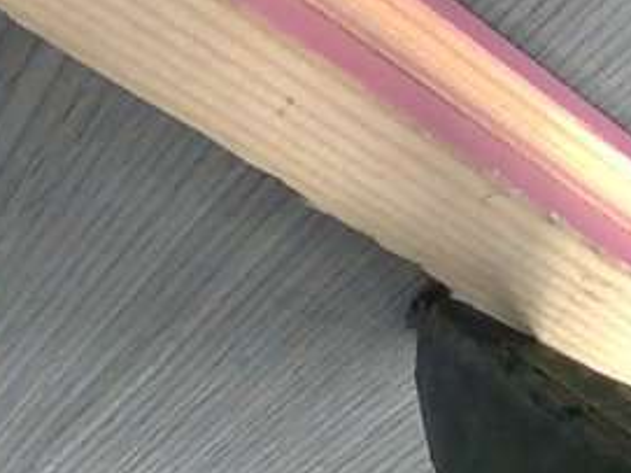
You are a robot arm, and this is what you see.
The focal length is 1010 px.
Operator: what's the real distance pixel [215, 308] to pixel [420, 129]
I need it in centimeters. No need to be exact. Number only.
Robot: 5
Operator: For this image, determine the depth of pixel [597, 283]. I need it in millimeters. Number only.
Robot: 134
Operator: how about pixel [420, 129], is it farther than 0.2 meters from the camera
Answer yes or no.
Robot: No
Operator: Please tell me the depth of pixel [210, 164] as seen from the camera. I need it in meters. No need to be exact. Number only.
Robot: 0.13
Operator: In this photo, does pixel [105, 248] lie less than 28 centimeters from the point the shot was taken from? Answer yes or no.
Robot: Yes
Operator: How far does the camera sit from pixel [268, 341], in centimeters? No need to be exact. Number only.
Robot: 16
